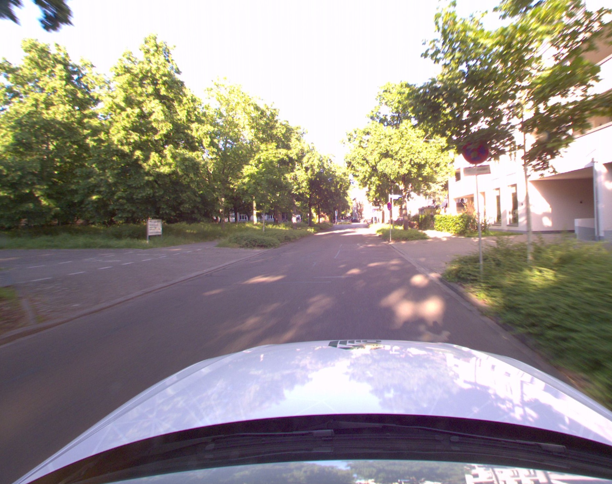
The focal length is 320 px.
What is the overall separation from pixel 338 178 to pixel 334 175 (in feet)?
4.43

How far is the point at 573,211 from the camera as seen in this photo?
62.0ft

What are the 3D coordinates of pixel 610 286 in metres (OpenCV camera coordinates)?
(3.57, 0.53, 3.37)

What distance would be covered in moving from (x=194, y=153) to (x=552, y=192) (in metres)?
23.9

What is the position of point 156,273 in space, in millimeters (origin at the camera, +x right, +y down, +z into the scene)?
(-4394, 890, 10663)

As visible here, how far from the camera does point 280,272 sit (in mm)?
10024

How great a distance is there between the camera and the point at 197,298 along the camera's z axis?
283 inches

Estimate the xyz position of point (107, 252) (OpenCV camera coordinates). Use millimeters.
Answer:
(-8727, 395, 16091)

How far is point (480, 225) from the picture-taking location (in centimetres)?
2074

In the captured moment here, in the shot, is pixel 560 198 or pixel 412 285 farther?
pixel 560 198

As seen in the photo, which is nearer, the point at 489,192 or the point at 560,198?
the point at 560,198

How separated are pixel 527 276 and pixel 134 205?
19555 millimetres

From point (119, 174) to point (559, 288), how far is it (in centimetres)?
2085

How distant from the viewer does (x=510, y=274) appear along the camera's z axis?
18.2ft

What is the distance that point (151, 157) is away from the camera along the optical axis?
19273 millimetres

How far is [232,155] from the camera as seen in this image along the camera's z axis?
2748 centimetres

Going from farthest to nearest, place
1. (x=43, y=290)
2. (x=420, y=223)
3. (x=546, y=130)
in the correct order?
(x=420, y=223) → (x=43, y=290) → (x=546, y=130)

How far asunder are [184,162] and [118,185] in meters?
3.51

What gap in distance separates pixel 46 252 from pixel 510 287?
18.6 meters

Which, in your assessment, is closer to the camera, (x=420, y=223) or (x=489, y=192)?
(x=489, y=192)

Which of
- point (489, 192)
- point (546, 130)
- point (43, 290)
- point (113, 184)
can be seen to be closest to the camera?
point (546, 130)

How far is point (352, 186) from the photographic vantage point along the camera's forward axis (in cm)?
4134

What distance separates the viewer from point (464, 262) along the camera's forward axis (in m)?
7.43
